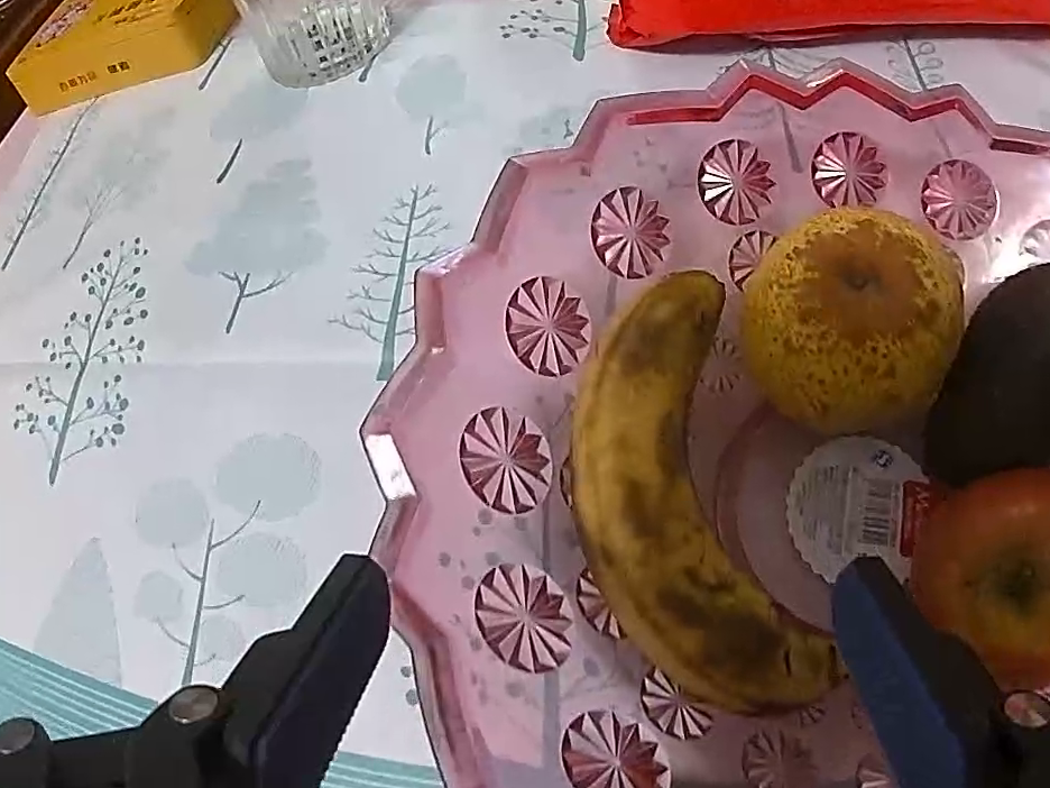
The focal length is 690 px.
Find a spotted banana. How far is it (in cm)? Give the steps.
Pixel: (673, 511)
Endpoints: (619, 311), (744, 714)
Size in the image = √((744 - 619)² + (714 - 311)²) = 422 px
True size ≈ 11.4 cm
Distance = focal length · true size / size in the image = 690 · 11.4 / 422 = 18.6 cm
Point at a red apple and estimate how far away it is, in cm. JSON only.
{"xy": [1022, 575], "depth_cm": 14.8}
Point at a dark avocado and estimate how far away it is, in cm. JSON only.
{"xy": [998, 377], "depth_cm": 17.9}
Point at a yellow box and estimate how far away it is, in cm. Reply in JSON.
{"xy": [123, 25], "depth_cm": 32.0}
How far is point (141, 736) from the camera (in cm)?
6.2
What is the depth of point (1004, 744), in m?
0.066
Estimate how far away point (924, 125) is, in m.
0.218
